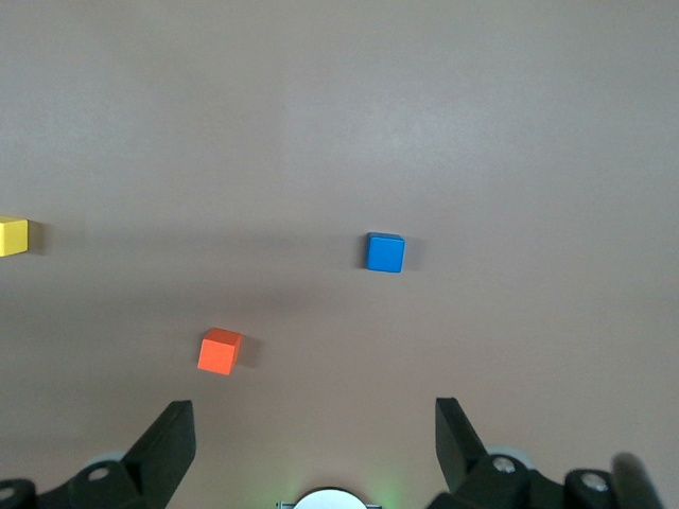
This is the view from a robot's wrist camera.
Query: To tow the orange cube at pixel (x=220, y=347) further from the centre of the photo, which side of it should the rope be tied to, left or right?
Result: Left
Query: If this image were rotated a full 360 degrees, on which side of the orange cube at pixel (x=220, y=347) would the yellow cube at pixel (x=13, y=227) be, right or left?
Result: Left
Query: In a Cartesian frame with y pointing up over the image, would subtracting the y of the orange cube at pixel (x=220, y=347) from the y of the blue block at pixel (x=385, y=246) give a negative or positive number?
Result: Positive
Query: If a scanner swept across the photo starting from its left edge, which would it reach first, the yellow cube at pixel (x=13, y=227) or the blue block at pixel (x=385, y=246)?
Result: The yellow cube
